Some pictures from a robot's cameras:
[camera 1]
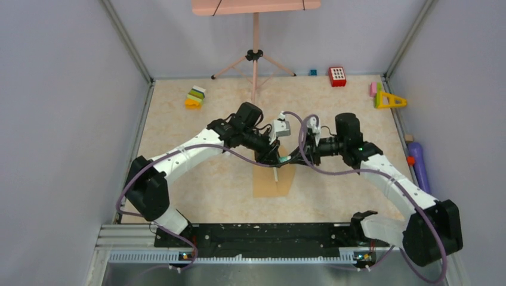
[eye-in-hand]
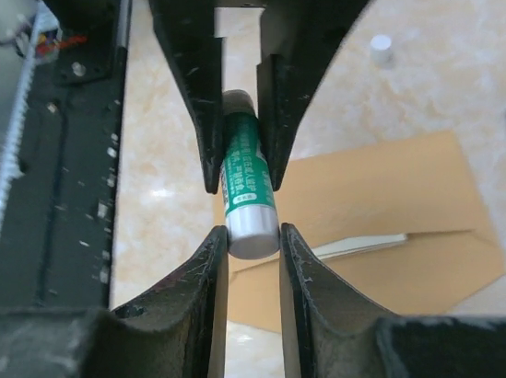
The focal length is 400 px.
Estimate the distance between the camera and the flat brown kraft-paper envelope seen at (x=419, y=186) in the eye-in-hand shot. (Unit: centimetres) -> roughly 33.2 centimetres
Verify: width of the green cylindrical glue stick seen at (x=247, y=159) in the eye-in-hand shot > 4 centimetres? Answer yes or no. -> no
